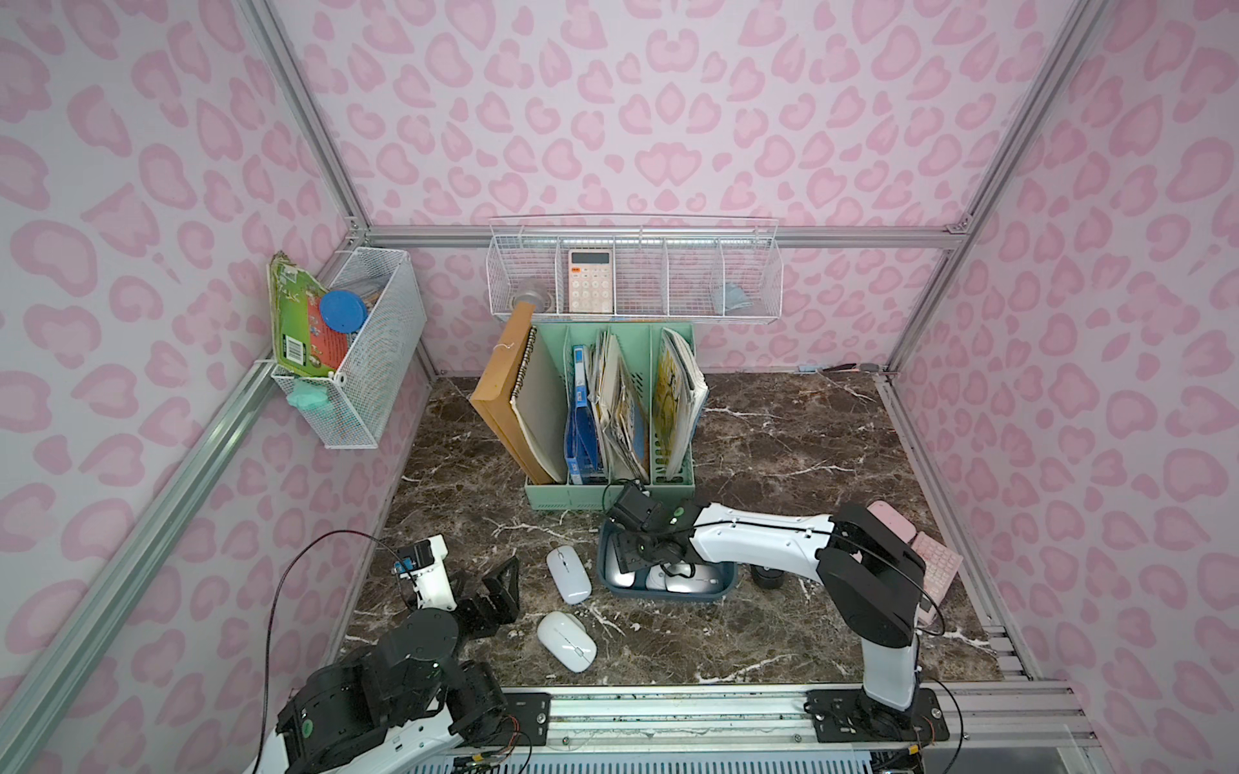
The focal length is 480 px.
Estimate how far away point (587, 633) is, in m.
0.823
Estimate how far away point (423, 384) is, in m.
1.252
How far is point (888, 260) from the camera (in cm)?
103.9
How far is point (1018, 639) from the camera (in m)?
0.866
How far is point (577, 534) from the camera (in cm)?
95.0
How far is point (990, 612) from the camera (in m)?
0.871
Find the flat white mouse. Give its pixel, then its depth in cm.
(564, 637), 79.7 cm
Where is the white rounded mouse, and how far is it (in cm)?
(573, 582), 87.7 cm
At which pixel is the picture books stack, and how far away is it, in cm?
(613, 383), 89.8 cm
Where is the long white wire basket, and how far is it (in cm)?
(617, 267), 100.5 cm
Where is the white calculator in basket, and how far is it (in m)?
(590, 270), 0.953 m
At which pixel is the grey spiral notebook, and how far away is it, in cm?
(540, 415), 85.1 cm
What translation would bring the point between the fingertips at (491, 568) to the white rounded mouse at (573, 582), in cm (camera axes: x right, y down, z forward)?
9.2, 8.7, 18.8
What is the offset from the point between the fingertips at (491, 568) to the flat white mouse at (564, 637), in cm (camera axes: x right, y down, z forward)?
8.8, 14.9, 10.8
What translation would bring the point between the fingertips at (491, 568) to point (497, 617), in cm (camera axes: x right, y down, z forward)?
3.3, 3.5, -8.2
